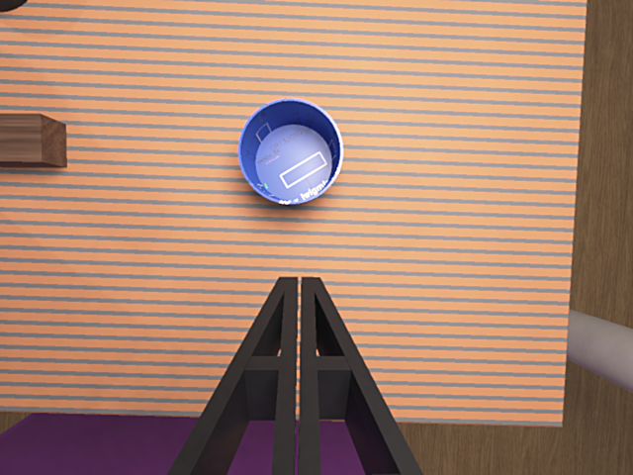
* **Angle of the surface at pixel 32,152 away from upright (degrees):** 90
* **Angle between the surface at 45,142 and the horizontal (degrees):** 88
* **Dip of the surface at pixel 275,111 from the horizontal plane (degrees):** 87
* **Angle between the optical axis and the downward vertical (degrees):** 2
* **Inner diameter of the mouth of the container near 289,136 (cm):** 5
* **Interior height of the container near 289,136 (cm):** 4
